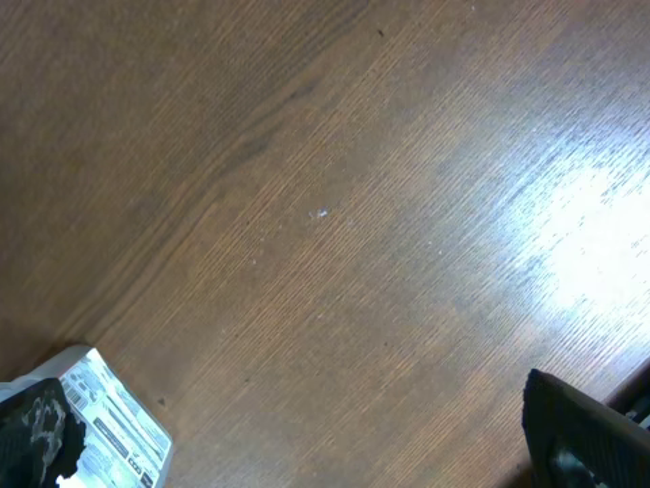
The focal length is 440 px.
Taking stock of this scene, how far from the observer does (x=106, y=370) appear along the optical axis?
29.8cm

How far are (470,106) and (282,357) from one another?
0.22 m

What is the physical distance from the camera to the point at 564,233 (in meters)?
0.32

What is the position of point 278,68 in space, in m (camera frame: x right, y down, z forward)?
(-0.032, -0.116, 0.289)

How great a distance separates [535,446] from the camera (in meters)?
0.09

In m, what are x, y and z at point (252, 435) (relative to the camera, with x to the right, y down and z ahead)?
(-0.055, 0.145, 0.328)

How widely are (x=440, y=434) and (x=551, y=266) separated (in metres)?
0.15

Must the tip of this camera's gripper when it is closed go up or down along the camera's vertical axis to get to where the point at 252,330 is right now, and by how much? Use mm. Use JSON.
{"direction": "down", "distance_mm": 28}

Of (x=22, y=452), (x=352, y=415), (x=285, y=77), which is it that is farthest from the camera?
(x=352, y=415)

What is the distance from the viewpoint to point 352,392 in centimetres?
32.9

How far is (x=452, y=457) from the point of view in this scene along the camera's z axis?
13.54 inches

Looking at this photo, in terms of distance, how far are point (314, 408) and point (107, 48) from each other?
29.2cm

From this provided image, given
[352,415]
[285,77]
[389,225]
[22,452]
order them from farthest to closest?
[352,415], [389,225], [285,77], [22,452]

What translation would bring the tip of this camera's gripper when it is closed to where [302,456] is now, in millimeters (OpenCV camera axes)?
(-7, 127, 239)

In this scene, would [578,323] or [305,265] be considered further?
[578,323]

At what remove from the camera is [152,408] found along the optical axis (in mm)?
318

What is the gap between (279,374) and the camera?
32.2cm

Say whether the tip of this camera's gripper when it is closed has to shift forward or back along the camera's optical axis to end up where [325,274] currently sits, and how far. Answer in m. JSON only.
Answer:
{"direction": "forward", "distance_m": 0.219}

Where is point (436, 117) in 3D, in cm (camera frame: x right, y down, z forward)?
(7.4, -8.5, 30.3)

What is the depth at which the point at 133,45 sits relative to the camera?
0.28 m

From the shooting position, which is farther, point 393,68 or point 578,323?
point 578,323

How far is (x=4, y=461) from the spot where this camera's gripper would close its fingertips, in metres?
0.05

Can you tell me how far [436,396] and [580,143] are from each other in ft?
0.66

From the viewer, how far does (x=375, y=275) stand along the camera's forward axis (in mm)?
316

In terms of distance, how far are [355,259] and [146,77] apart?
0.19 m

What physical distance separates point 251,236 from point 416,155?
0.412 feet

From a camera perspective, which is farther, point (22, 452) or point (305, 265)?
point (305, 265)
